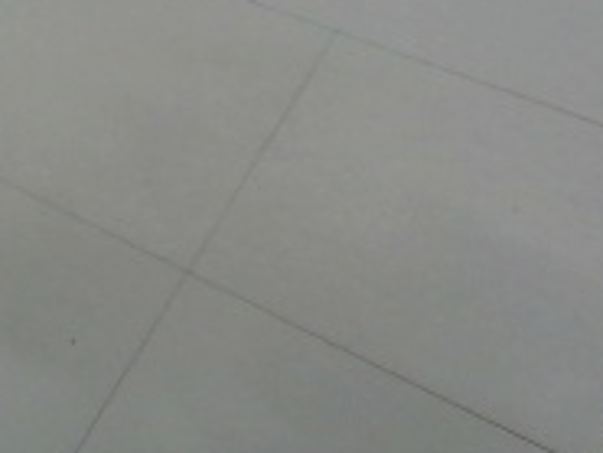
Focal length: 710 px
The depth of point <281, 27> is 0.227 m.
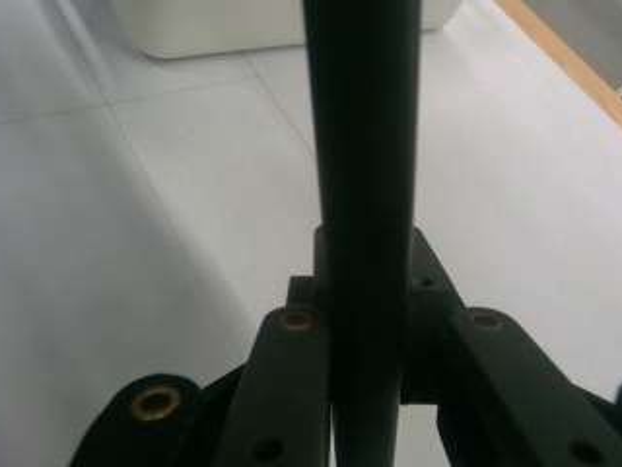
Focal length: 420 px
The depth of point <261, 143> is 0.244 m.
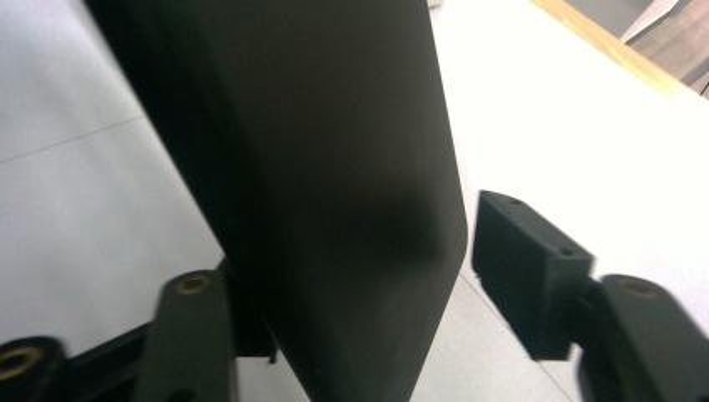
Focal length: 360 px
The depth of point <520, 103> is 0.296 m.
